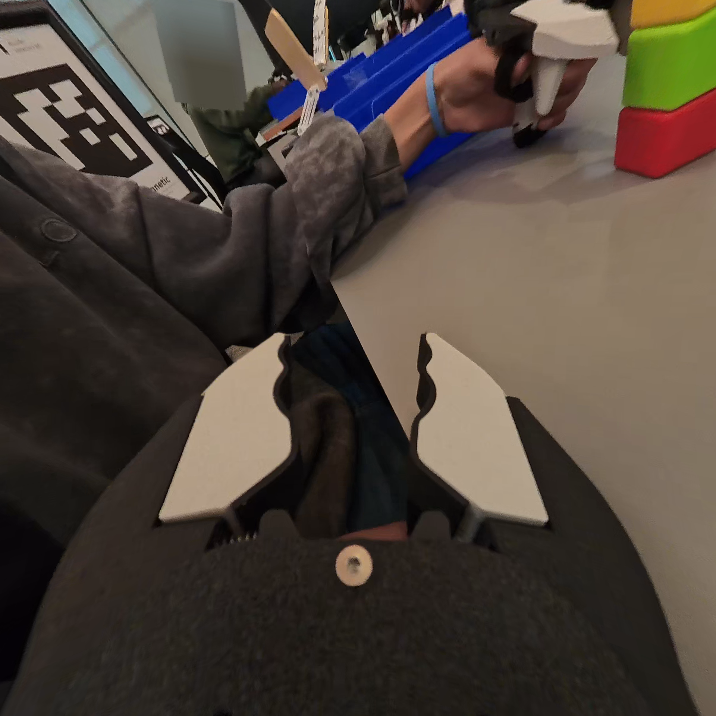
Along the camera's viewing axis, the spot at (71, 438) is 21 centimeters out.
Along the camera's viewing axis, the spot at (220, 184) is 212 centimeters out.
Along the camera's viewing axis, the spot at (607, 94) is 32 centimeters out.
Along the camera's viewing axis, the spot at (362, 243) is 37 centimeters out.
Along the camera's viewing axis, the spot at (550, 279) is 20 centimeters out.
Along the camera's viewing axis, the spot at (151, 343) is 29 centimeters out.
